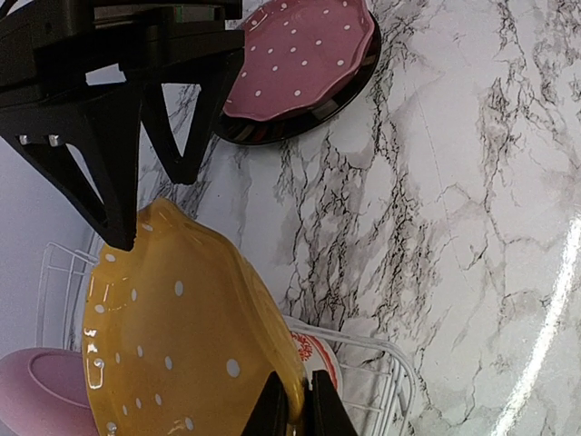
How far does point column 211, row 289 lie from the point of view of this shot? about 129 mm
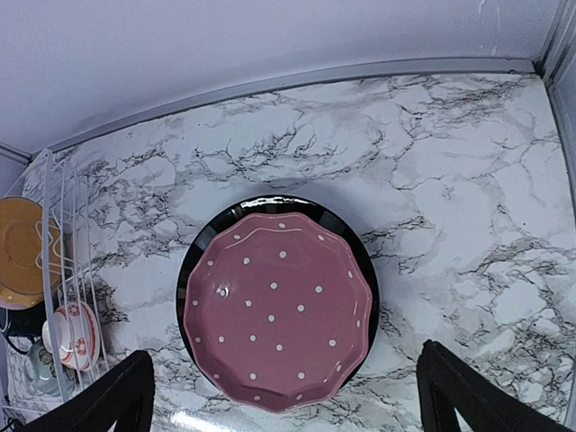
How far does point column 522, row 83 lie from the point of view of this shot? about 269 mm
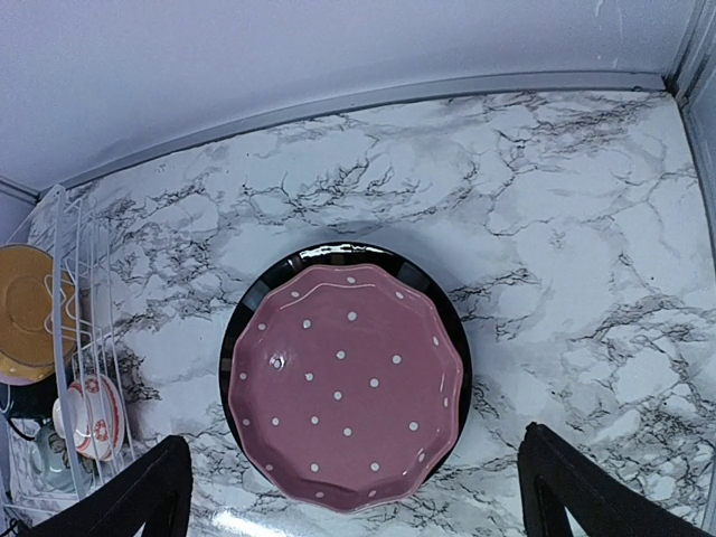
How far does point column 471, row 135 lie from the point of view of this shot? about 329 mm
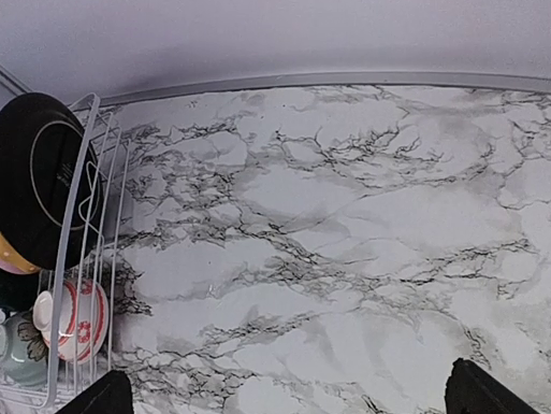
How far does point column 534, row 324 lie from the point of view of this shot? about 248 mm
